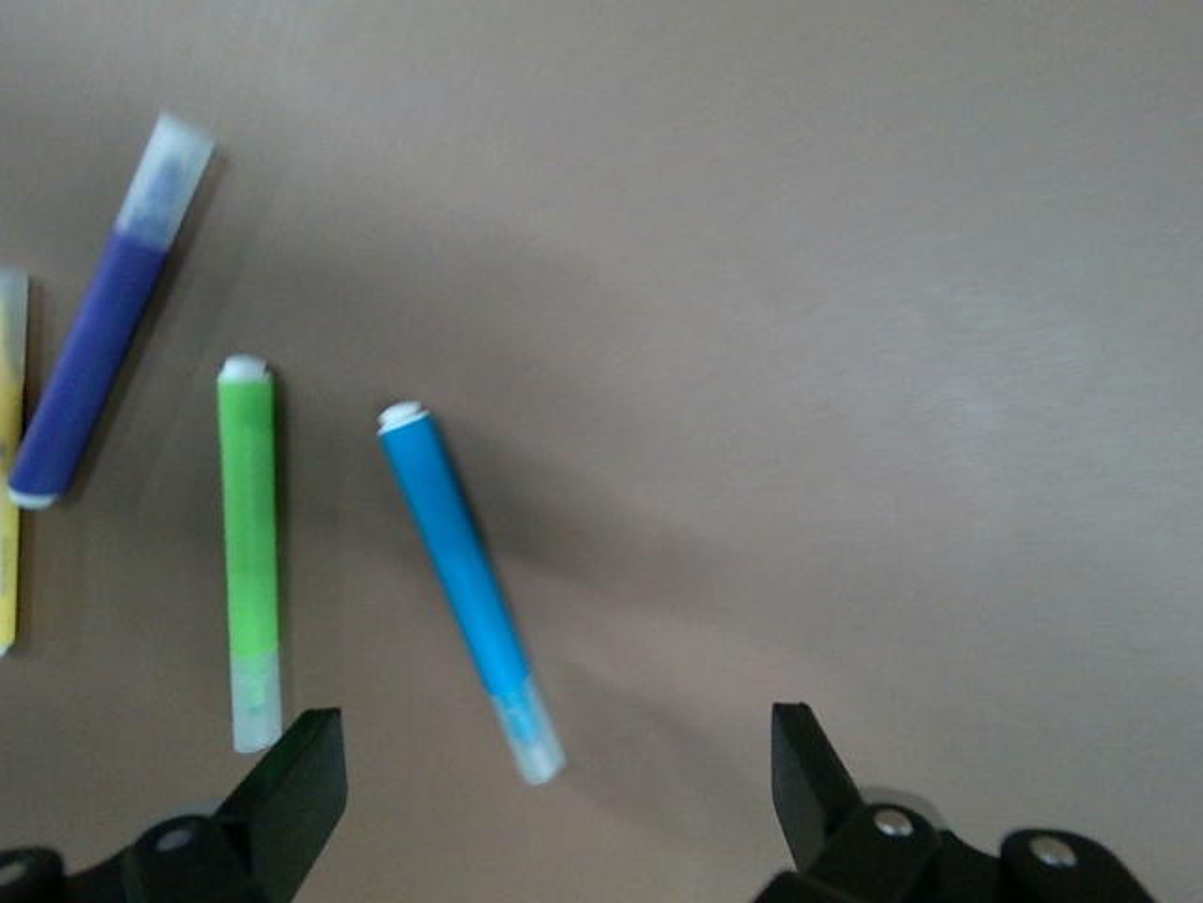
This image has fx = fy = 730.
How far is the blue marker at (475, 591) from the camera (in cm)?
24.6
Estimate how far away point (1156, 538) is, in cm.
22.4
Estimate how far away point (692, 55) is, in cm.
20.5
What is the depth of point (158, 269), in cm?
22.0
